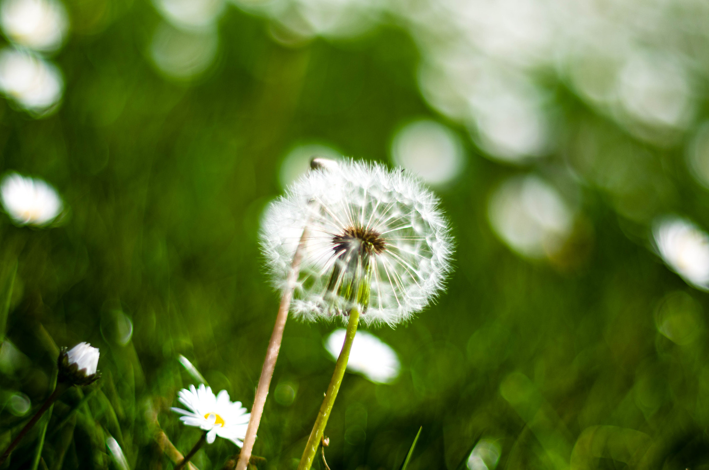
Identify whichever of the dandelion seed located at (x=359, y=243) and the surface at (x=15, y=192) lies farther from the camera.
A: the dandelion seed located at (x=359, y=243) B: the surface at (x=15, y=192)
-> B
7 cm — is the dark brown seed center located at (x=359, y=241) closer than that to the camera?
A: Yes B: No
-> B
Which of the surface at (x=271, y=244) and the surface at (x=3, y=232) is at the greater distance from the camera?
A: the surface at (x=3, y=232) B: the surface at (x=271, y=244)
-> A
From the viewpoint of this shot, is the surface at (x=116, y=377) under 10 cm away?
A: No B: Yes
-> A
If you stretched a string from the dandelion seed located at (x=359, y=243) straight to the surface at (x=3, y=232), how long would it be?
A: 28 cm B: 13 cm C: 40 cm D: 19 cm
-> B
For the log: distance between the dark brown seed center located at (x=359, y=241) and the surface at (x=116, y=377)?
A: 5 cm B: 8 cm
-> B
